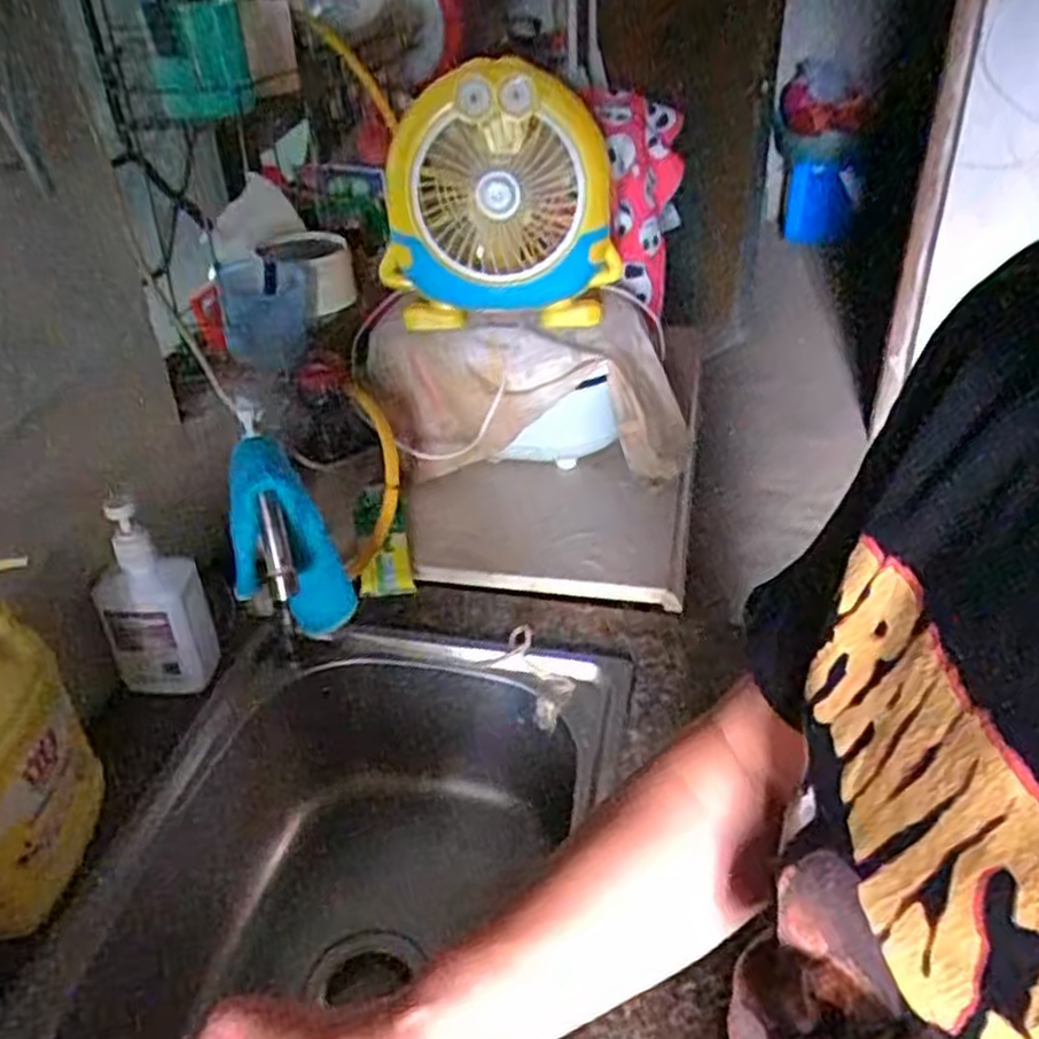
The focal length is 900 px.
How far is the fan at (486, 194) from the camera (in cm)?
100.4
